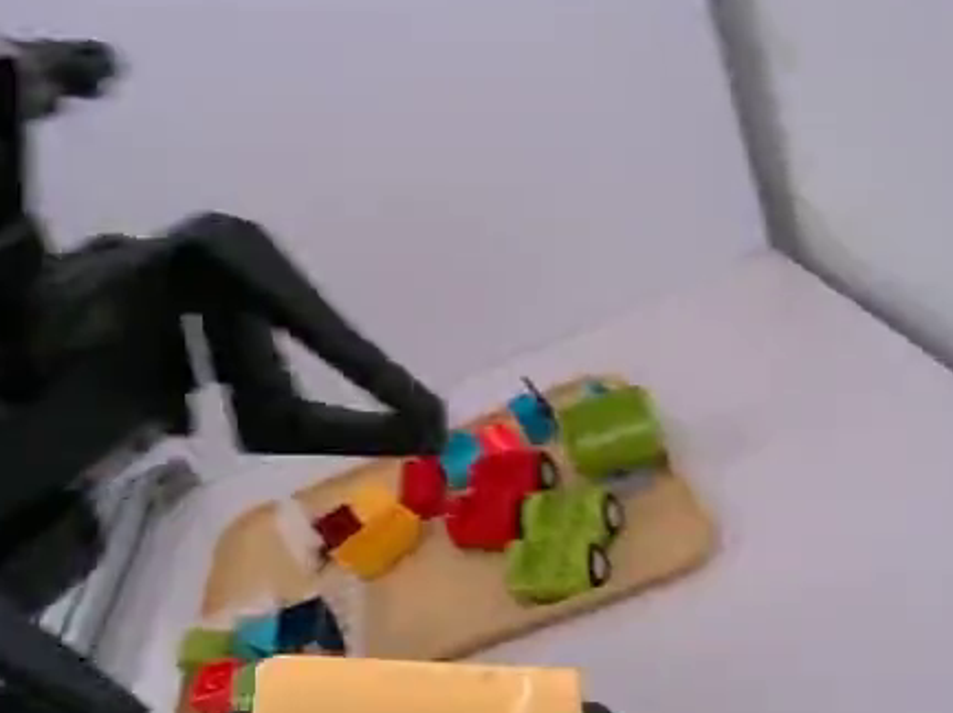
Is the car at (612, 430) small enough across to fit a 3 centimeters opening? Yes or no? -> No.
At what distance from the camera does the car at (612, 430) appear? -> 601 millimeters or so.
